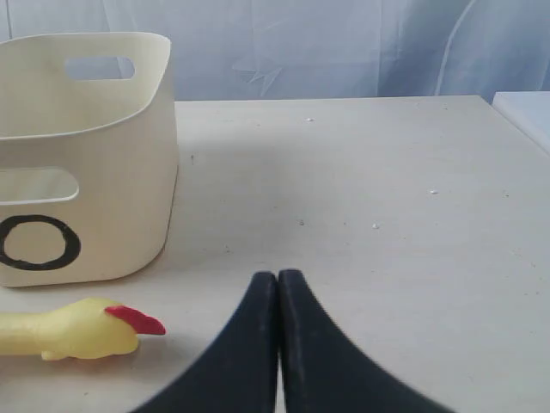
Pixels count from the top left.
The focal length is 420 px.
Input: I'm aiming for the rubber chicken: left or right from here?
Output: Left, judging by the image.
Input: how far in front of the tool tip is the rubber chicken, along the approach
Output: 0.127m ahead.
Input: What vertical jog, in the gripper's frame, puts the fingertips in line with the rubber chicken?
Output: Move 0.107m down.
